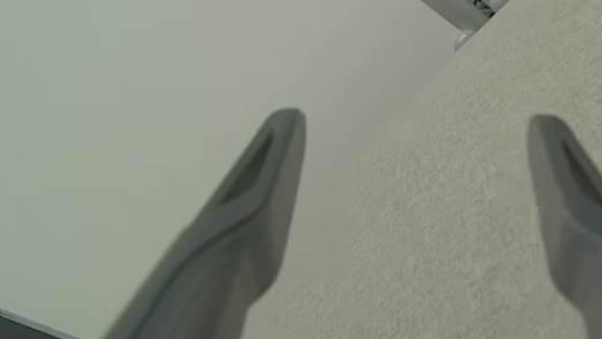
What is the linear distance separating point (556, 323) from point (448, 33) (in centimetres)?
56.1

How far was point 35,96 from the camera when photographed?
0.860 m

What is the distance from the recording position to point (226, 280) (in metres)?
0.080

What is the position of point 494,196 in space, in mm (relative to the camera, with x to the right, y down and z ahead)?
(93, 14, 267)

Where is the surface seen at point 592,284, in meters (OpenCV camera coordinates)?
(0.039, 0.016, 0.074)

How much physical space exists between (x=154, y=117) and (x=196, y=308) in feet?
2.663

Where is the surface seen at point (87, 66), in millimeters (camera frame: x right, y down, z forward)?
(-279, -140, 816)

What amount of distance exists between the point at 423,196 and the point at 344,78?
0.463 m

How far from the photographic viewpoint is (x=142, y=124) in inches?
34.26

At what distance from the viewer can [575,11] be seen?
0.931 ft

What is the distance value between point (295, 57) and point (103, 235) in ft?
1.609

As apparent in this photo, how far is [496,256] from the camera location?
244 millimetres

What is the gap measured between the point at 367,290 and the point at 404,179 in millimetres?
74

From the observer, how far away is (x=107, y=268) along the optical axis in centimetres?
110.1

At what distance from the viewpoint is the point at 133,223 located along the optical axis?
1014 millimetres

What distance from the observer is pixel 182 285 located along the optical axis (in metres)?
0.077

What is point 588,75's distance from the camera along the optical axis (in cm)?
24.6
